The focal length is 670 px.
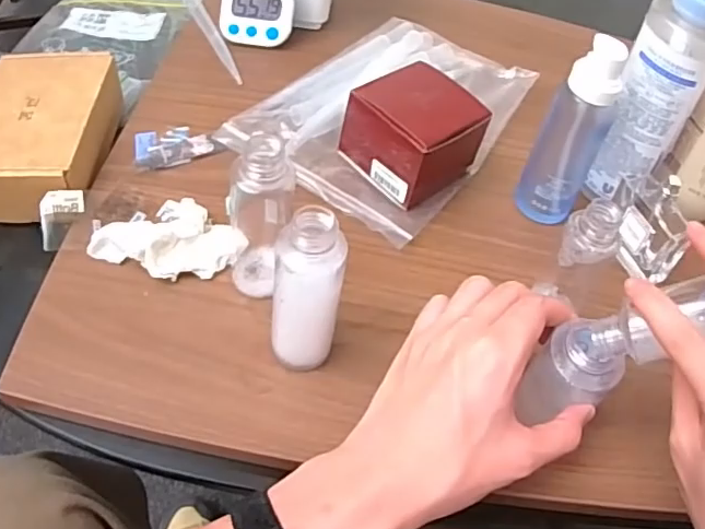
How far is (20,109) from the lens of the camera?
0.49m

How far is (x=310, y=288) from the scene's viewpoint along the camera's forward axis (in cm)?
36.3

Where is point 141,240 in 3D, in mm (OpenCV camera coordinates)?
(-141, -17, 433)

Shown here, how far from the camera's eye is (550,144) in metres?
0.48

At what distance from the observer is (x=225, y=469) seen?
392 mm

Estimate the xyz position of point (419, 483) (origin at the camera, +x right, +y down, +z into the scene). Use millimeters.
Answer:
(32, 104, 309)

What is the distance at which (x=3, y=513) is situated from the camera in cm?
33.5

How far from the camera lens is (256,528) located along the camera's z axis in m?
0.29

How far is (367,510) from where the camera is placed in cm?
30.3

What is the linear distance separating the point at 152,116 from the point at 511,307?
36.3 centimetres

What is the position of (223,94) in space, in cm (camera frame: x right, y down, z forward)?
(-11.4, -15.2, 57.7)

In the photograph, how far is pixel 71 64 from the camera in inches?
20.57

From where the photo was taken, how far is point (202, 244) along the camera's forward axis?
448 mm
